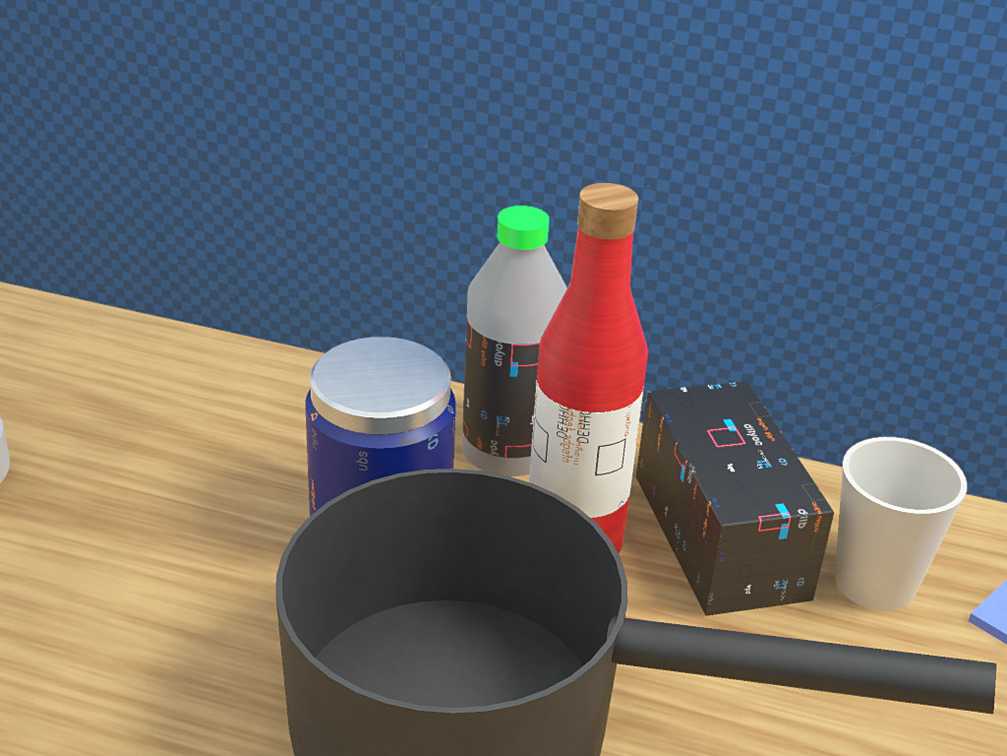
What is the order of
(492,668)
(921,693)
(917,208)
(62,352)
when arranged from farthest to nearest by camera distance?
(917,208) > (62,352) > (492,668) > (921,693)

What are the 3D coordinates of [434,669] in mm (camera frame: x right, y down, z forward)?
(-37, 157, 745)

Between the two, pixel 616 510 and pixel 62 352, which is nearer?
pixel 616 510

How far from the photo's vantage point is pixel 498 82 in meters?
1.219

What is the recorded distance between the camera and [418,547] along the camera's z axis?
2.507ft

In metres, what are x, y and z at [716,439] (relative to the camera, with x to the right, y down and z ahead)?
(0.126, 0.036, 0.818)

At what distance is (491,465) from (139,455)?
0.226 meters

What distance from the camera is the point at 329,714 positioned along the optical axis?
63.1 cm

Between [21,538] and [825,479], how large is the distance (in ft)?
1.649

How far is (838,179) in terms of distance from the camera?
1.173 m

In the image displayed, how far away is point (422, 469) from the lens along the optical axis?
77.4 cm

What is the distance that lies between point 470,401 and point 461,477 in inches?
5.49

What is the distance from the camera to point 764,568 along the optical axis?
782mm

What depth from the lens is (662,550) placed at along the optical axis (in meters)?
0.838

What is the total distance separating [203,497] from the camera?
85.9 centimetres

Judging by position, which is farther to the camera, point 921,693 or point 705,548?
point 705,548

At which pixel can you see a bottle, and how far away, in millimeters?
(507,343), 833 millimeters

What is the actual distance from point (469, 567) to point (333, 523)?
9.3cm
